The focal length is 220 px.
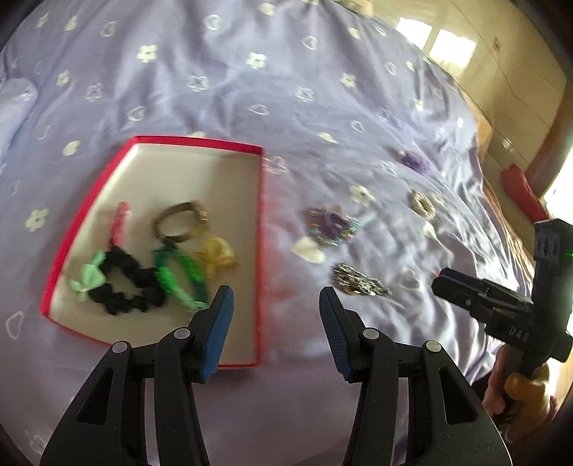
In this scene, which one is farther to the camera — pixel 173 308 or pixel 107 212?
pixel 107 212

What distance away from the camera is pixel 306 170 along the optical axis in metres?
0.334

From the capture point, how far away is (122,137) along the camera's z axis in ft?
0.934

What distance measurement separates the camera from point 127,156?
10.23 inches

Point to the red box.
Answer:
(256, 215)

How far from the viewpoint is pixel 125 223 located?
21.2 centimetres

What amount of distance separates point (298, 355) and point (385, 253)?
0.574 feet

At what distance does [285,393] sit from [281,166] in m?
0.298

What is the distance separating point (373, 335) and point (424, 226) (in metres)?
0.339

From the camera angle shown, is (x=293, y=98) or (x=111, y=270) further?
(x=293, y=98)

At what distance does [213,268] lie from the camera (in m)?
0.193

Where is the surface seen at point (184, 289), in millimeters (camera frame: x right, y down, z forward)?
(-84, 49, 185)

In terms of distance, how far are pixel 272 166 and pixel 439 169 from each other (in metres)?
0.608

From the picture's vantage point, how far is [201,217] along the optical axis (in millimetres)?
217

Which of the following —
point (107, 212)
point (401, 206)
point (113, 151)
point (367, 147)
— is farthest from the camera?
point (367, 147)

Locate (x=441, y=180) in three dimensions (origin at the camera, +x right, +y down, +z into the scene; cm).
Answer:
(47.4, -15.9, 49.0)

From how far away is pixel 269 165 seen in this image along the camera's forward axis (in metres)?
0.328

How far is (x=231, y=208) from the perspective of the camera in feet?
0.854
